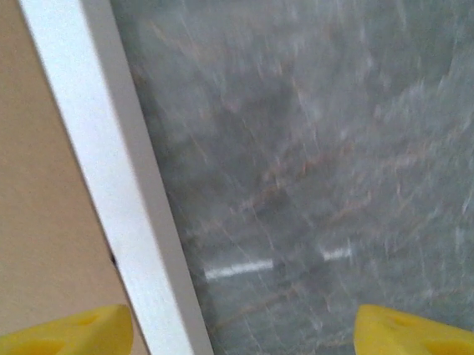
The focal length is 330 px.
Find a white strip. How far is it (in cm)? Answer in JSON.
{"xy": [75, 35], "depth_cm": 10.6}
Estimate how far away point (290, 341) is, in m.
0.166
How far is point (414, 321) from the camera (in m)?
0.079
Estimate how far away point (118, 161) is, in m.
0.119
